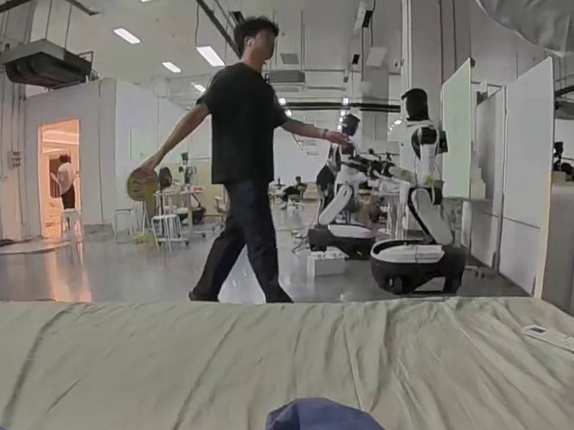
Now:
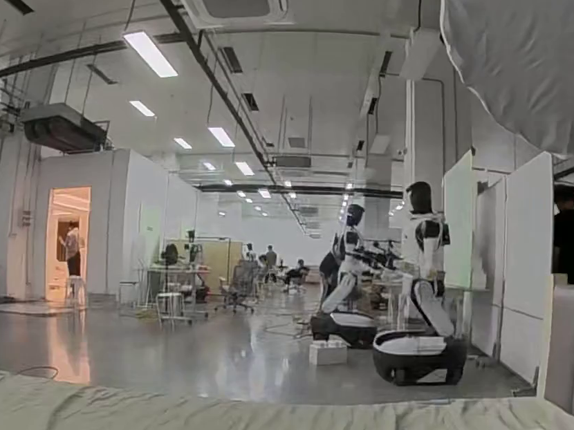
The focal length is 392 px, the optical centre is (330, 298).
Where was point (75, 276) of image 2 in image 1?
[70, 209]
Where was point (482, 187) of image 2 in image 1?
[481, 97]
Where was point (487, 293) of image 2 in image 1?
[486, 203]
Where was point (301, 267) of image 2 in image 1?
[299, 184]
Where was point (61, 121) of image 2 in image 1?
[44, 57]
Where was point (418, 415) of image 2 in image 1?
[411, 310]
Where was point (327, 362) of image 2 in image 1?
[325, 273]
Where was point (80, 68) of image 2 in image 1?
[59, 2]
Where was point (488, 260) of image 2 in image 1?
[487, 170]
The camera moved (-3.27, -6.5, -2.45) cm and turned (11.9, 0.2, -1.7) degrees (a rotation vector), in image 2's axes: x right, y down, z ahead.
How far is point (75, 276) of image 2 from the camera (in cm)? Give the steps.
In image 1: (70, 209)
Lens distortion: too large to triangulate
Estimated depth ≈ 615.1 cm
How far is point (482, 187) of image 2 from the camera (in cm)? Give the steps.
In image 1: (481, 97)
Lens distortion: too large to triangulate
Estimated depth ≈ 421.0 cm
